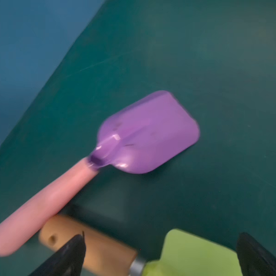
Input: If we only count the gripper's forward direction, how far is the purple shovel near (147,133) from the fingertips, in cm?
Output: Around 7.3 cm to go.
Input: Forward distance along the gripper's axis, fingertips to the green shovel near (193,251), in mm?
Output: Something like 12 mm.
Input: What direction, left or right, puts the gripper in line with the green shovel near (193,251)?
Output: From what I can see, right.
